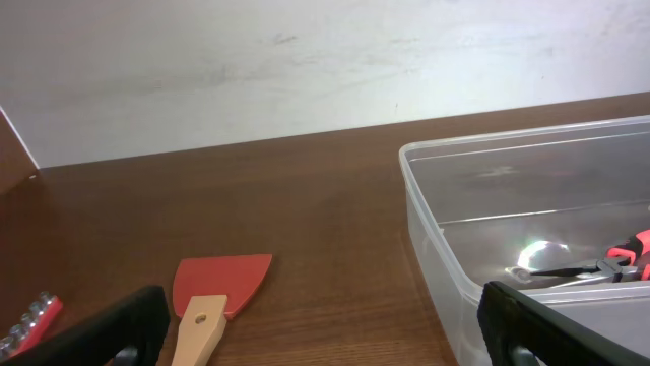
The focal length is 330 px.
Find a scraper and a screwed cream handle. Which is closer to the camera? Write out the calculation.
Scraper: at (217, 281), depth ≈ 31.3 cm
Screwed cream handle: at (201, 326), depth ≈ 26.9 cm
Depths: 26.9 < 31.3
Closer to the camera: screwed cream handle
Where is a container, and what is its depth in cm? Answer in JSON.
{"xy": [526, 198], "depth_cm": 35.2}
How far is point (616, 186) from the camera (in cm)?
34.4
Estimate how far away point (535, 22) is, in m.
0.54
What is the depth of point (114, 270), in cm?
36.4
